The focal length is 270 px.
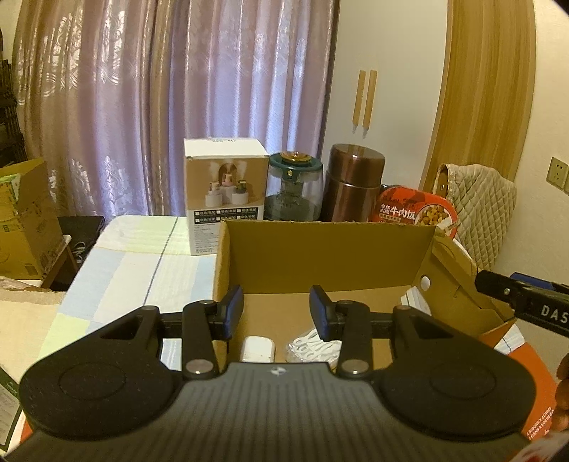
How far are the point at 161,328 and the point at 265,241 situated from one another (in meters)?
0.26

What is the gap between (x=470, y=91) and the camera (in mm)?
493

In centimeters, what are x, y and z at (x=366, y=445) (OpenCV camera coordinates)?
(1.7, 4.1, 3.5)

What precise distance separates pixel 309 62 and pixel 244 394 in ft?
4.56

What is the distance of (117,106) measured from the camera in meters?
1.05

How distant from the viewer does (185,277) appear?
40.7cm

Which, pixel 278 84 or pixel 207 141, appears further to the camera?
pixel 278 84

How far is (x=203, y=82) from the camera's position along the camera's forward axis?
1119 mm

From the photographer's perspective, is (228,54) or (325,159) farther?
(325,159)

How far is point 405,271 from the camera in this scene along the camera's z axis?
41.0cm

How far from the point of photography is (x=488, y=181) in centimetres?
58.6

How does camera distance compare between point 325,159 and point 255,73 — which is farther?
point 325,159

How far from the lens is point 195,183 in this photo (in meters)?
0.39

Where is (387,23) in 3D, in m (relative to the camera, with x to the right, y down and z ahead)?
(0.369, -0.685, 0.644)

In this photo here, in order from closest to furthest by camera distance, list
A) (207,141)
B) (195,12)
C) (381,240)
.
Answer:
1. (381,240)
2. (207,141)
3. (195,12)

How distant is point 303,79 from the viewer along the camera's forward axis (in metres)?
1.19

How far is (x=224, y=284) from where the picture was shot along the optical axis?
258mm

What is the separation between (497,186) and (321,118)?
90.7cm

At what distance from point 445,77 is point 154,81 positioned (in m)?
1.15

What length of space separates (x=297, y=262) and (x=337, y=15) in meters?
1.27

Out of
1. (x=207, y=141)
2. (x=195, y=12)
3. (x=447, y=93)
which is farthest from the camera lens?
(x=195, y=12)

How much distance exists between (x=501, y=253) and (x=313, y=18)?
1.35m

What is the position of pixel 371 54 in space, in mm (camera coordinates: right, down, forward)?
(342, -630, 782)
